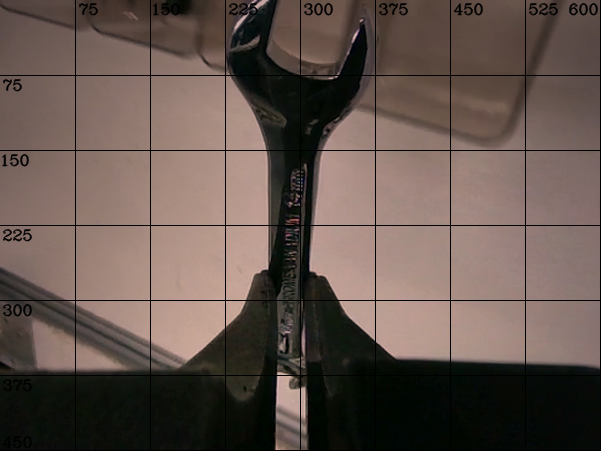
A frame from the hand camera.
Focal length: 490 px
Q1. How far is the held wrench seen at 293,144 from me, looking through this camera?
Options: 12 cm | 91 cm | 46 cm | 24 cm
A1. 12 cm

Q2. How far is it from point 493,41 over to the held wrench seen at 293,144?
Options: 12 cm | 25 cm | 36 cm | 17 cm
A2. 17 cm

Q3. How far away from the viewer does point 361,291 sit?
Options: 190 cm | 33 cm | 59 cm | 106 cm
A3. 33 cm

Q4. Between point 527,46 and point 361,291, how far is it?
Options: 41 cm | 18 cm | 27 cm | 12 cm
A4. 18 cm

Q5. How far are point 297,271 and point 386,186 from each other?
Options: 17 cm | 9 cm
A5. 17 cm

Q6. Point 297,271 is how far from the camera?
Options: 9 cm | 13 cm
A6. 13 cm

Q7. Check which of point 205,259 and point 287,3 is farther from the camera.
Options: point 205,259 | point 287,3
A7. point 205,259

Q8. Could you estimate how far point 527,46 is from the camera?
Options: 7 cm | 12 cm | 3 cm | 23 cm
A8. 23 cm

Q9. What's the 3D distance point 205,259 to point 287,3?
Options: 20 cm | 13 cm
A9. 20 cm

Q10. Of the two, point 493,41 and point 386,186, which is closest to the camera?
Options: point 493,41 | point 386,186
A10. point 493,41

